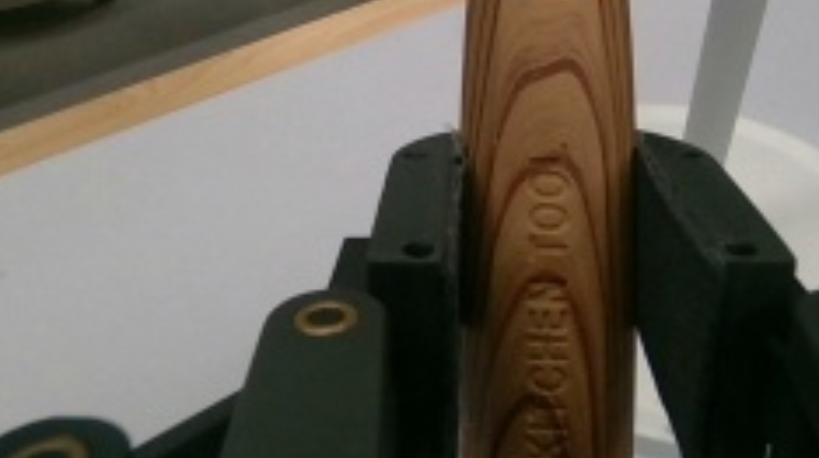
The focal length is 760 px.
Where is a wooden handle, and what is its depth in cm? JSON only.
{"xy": [551, 106], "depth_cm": 9.5}
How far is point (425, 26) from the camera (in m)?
0.524
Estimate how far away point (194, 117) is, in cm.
45.0
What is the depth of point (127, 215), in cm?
38.4
